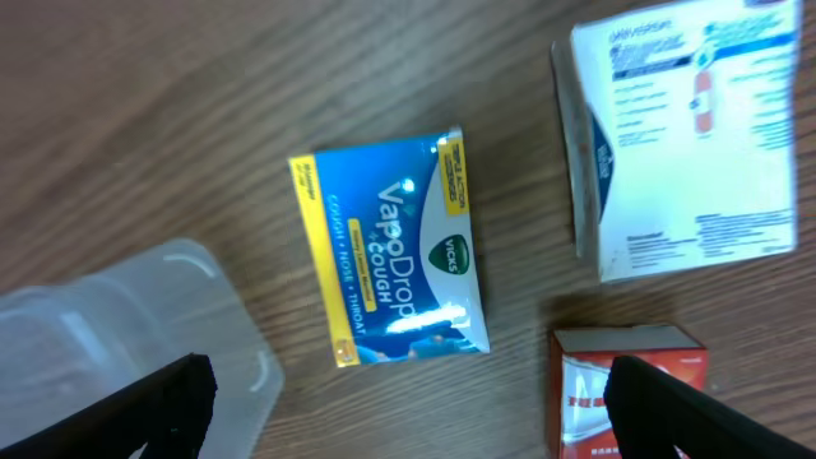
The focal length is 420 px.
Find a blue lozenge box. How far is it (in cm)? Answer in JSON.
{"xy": [384, 202], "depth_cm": 18.9}
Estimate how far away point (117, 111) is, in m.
0.220
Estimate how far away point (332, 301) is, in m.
0.207
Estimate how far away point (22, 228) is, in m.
0.245
